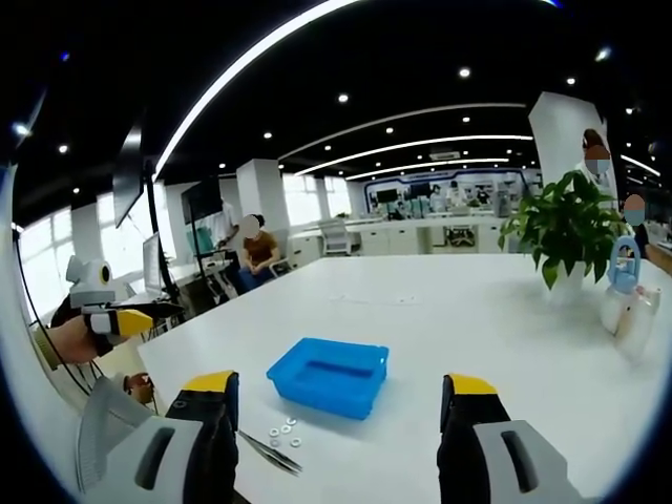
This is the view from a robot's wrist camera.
(1) Which of the spot at (440, 394) and the spot at (281, 266) is at the greater distance from the camera?
Solution: The more distant is the spot at (281, 266).
(2) Let me know the depth of the spot at (280, 263). I need it in centimetres.
Solution: I'd estimate 227.9 cm.
(3) please estimate depth for the spot at (522, 321)
I need it in centimetres.
Solution: Around 36.0 cm.
(4) Is distance camera to the spot at (281, 373) smaller than 20 cm? Answer yes or no.
Solution: no
(5) What distance is the spot at (393, 329) from the camera at in centimetres?
Solution: 48.0 cm.
(6) Distance from the spot at (522, 321) to the spot at (281, 373) in centimetres?
Solution: It's about 51.0 cm.
(7) From where this photo was taken, how far away is the spot at (307, 260) in centimetres?
Solution: Estimated at 351.0 cm.
